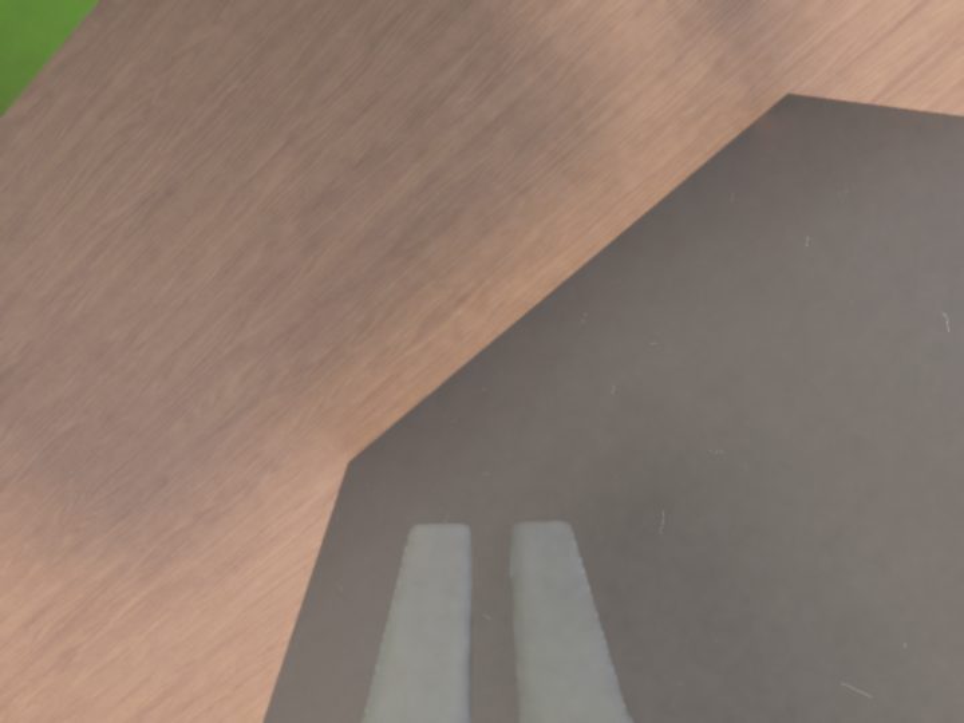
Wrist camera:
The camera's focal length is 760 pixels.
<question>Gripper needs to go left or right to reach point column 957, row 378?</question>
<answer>right</answer>
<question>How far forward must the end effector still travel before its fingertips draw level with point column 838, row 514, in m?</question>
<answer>0.223</answer>
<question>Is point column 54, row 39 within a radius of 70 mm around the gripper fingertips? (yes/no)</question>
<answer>no</answer>
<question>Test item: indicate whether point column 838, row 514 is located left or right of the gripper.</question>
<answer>right</answer>
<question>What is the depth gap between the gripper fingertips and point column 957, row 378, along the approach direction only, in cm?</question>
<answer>25.8</answer>
